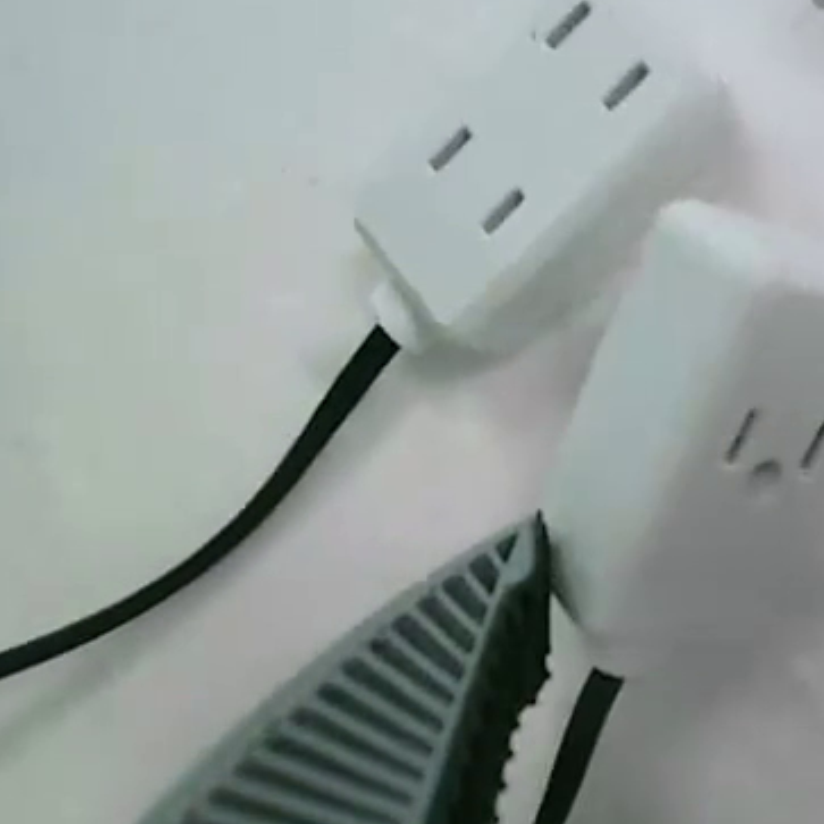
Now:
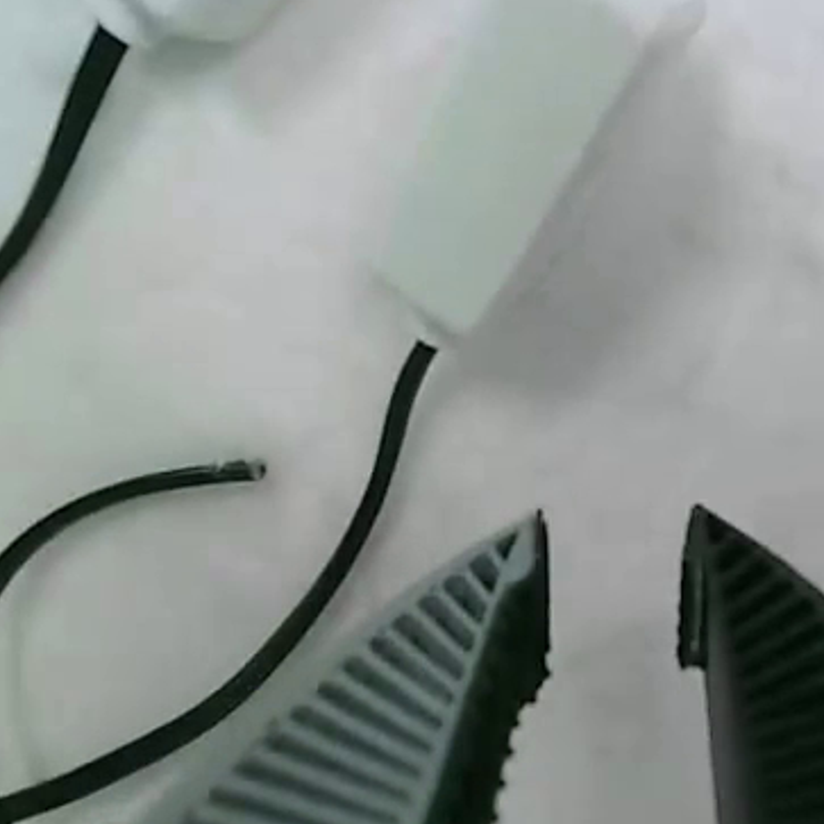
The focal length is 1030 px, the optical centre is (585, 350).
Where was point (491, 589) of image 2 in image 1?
on the gripper
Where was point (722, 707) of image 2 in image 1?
on the gripper
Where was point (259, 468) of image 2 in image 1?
hidden
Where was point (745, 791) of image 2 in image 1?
on the gripper
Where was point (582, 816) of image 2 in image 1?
out of view
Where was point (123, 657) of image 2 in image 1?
out of view
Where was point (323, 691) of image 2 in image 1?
on the gripper
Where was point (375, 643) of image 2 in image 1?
on the gripper
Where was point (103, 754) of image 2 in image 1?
out of view
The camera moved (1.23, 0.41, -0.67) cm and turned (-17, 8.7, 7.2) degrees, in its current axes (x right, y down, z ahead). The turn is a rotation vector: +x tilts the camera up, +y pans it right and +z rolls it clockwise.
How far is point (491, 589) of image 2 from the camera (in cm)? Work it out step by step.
In image 1: it moves with the camera, so can't triangulate
Depth by eye ≈ 12.1 cm
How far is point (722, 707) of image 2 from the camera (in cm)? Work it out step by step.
In image 1: it moves with the camera, so can't triangulate
Depth by eye ≈ 10.5 cm
